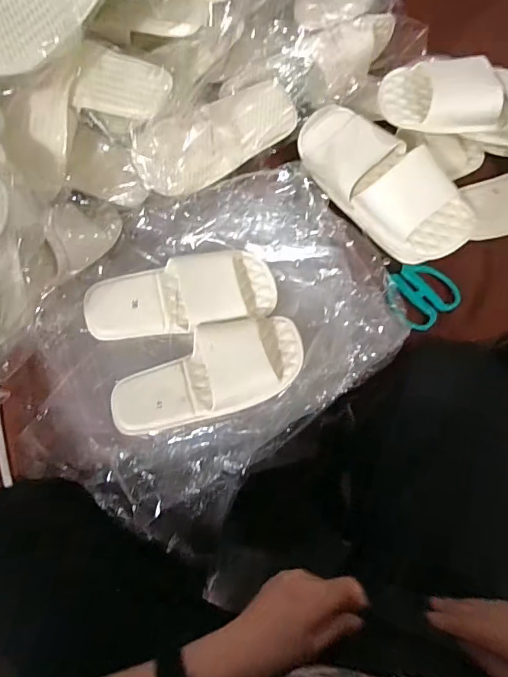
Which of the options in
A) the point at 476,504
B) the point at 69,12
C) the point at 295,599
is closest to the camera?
the point at 295,599

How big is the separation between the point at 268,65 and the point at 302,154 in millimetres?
128

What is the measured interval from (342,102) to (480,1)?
421 mm

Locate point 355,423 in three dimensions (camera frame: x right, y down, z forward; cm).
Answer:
(19.3, 16.1, 83.8)

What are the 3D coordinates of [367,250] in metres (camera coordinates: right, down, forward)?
(0.151, -0.116, 0.586)

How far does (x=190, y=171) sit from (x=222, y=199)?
0.061 metres

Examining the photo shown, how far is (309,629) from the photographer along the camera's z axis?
34.6 centimetres

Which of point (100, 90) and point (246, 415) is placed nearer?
point (246, 415)

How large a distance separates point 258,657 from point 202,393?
272 mm

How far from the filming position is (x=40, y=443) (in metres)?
0.518

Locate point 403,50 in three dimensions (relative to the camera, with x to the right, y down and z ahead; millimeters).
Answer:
(229, -440, 674)

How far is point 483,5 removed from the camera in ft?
2.548

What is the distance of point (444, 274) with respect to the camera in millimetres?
582

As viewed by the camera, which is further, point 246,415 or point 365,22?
point 365,22

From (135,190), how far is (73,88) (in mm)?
141

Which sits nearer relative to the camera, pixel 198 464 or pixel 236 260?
pixel 198 464

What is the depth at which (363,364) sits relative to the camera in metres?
0.527

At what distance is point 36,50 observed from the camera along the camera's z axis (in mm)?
500

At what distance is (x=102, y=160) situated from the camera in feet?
1.994

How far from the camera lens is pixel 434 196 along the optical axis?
0.553 metres

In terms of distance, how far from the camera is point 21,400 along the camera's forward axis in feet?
1.786

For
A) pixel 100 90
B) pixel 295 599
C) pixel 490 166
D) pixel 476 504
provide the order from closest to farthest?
pixel 295 599 → pixel 100 90 → pixel 490 166 → pixel 476 504

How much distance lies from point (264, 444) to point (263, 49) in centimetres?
52.6
